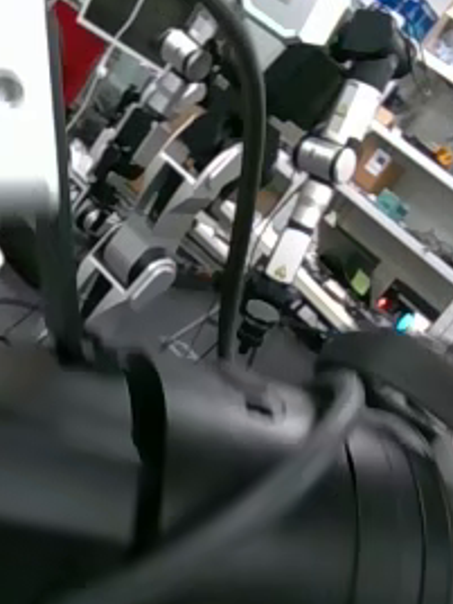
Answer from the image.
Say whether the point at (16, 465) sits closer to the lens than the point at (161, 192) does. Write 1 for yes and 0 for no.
1
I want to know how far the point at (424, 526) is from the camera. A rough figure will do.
177 millimetres
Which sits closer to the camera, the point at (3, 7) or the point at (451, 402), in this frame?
the point at (3, 7)
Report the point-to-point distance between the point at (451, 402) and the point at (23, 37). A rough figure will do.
117 millimetres
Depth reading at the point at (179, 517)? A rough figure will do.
151 millimetres
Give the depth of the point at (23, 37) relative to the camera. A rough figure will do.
152 millimetres
